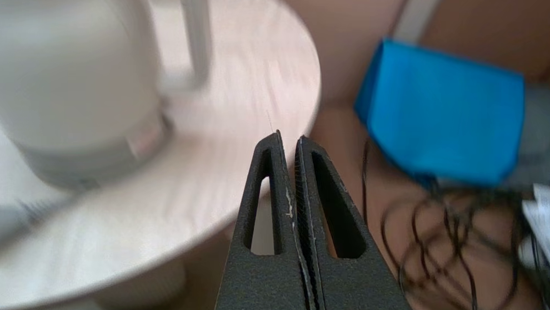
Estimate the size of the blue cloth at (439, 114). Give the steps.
Real size ≈ 24.3 cm
Edges: (424, 176), (454, 56)
Size in the image = √((454 − 424)² + (176 − 56)²) = 124 px
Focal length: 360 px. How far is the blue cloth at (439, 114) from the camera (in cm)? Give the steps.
Distance from the camera = focal length × real size / size in the image = 360 × 24.3 / 124 = 70.5 cm
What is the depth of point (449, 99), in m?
0.67
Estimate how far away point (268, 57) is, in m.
0.44
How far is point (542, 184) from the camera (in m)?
0.68
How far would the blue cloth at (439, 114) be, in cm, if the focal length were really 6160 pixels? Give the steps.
Distance from the camera = focal length × real size / size in the image = 6160 × 24.3 / 124 = 1207.2 cm
